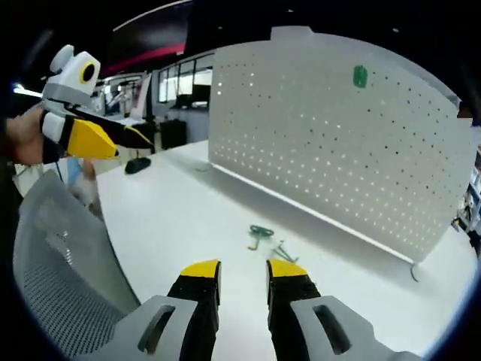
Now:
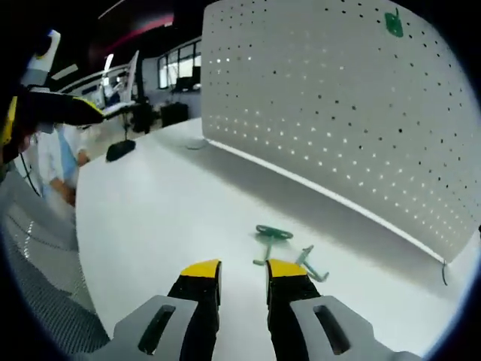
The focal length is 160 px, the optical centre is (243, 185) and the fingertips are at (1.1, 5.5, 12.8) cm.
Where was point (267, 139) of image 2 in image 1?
[260, 167]
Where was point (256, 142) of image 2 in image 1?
[251, 169]
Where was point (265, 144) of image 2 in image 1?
[258, 171]
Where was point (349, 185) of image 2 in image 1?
[327, 206]
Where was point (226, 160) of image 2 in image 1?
[227, 181]
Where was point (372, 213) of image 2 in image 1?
[345, 226]
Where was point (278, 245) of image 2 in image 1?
[264, 239]
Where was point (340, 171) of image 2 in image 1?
[320, 195]
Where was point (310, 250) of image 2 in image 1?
[284, 240]
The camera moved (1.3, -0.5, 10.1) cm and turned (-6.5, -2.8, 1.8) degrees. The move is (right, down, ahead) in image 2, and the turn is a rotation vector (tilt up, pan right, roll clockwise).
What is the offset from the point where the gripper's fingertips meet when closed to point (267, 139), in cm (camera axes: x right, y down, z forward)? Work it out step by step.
Same point in image 1: (260, 167)
Lens distortion: small
Corrected for the turn = (260, 167) rotated by (6.5, 2.8, -1.8) degrees = (267, 147)
Parallax in y = 147 - 139 = 8 px, too small to triangulate
Depth by eye: about 27.9 cm
Right of the camera: about 4.5 cm
Down from the camera: about -8.4 cm
Offset = (right, down, depth) - fingertips = (4.5, -8.4, 27.9) - (1.1, 5.5, 12.8) = (3.4, -13.9, 15.1) cm
Is that point where the fingertips would close? no
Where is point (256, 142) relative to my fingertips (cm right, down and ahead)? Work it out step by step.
Same point in image 1: (251, 169)
Lens distortion: small
Corrected for the turn = (251, 169) rotated by (6.5, 2.8, -1.8) degrees = (258, 150)
Parallax in y = 150 - 142 = 8 px, too small to triangulate
Depth by eye: about 29.8 cm
Right of the camera: about 2.5 cm
Down from the camera: about -8.3 cm
Offset = (right, down, depth) - fingertips = (2.5, -8.3, 29.8) - (1.1, 5.5, 12.8) = (1.4, -13.8, 17.0) cm
Is that point where the fingertips would close? no
